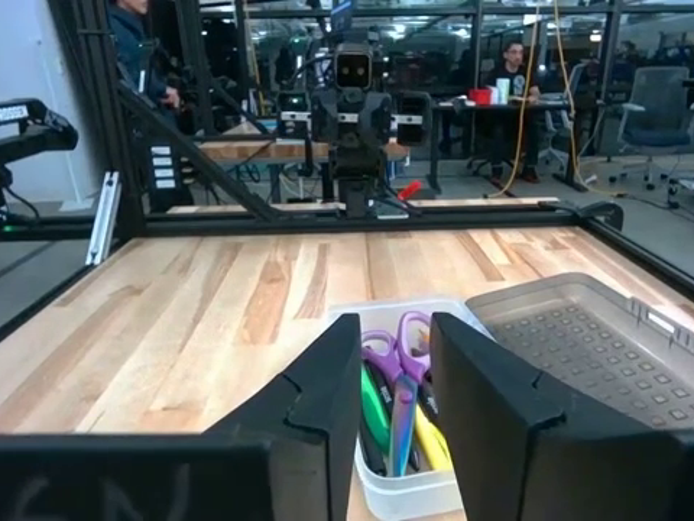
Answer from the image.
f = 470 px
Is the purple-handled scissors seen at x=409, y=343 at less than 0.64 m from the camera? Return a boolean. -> True
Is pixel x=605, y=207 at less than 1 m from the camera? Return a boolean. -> True
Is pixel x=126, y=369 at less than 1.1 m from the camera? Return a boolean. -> True
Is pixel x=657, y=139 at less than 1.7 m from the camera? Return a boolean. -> False
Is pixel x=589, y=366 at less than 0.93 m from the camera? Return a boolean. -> True
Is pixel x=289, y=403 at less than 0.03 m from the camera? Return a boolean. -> False
